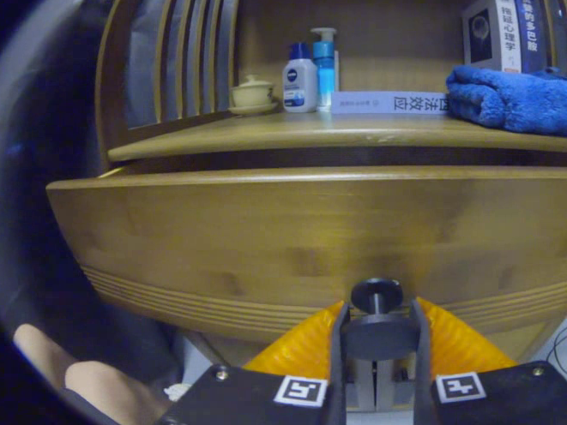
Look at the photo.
(1) How far does the bench at x=357, y=133 lie from the point of view of this shot? (Unit: cm) Round it. Answer in JSON.
Solution: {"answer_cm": 18}
(2) How far does the spot at x=258, y=38 lie from the point of view of this shot? (Unit: cm) Round it. Answer in JSON.
Solution: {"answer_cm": 47}
(3) How far does the spot at x=544, y=225 lie from the point of view of this shot? (Unit: cm) Round it. Answer in JSON.
Solution: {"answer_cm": 9}
(4) How far does the spot at x=280, y=59 lie from the point of view of this shot? (Unit: cm) Round it. Answer in JSON.
Solution: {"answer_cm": 48}
(5) How far does the spot at x=363, y=182 lie from the point of view of this shot? (Unit: cm) Round it. Answer in JSON.
Solution: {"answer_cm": 11}
(6) How far does the spot at x=238, y=66 lie from the point of view of this shot? (Unit: cm) Round it. Answer in JSON.
Solution: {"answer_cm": 51}
(7) Estimate the distance from the camera to the spot at x=289, y=1. (Unit: cm) Round it. Answer in JSON.
Solution: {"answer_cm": 42}
